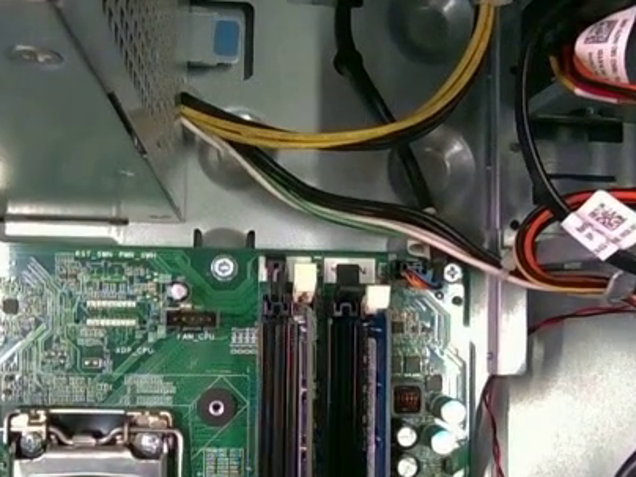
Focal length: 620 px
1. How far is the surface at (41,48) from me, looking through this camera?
roughly 6.5 cm
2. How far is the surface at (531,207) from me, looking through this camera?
roughly 21.4 cm
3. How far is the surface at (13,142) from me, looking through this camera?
roughly 10.3 cm
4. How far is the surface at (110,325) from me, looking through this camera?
roughly 18.7 cm
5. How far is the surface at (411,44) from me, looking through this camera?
roughly 22.2 cm
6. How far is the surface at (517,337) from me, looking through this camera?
roughly 21.1 cm
